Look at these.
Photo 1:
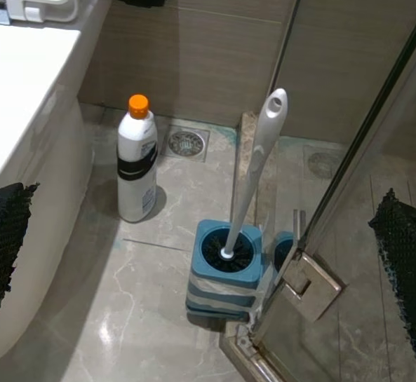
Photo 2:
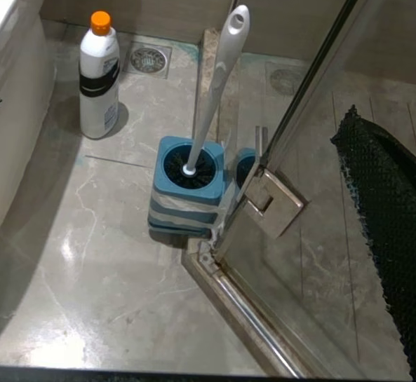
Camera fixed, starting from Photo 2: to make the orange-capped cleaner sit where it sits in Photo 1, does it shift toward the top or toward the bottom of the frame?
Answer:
toward the bottom
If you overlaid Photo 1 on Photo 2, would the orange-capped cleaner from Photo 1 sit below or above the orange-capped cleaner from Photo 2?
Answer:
below
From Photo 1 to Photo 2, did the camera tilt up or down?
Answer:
down
